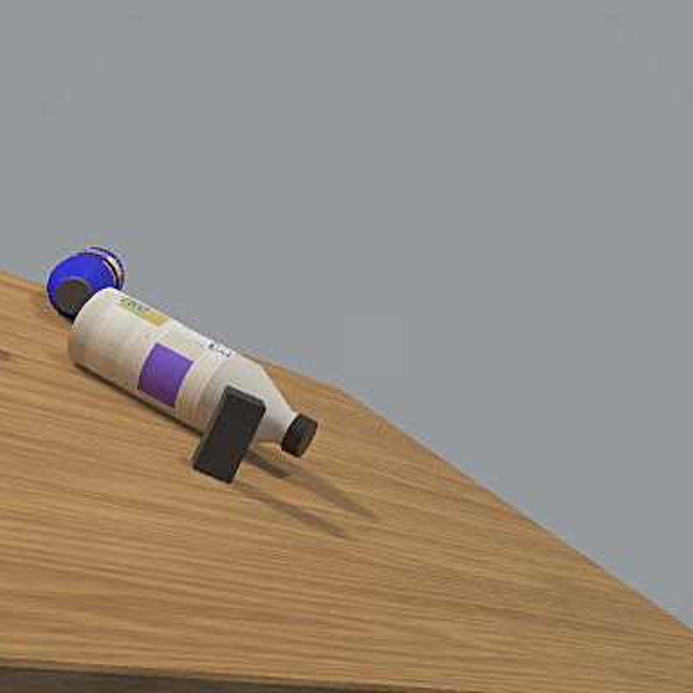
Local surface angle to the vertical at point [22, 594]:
90 deg
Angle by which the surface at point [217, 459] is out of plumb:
0 deg
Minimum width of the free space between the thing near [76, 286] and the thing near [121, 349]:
0.07 meters
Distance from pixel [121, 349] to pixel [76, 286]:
0.15 meters
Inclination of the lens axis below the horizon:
5 deg
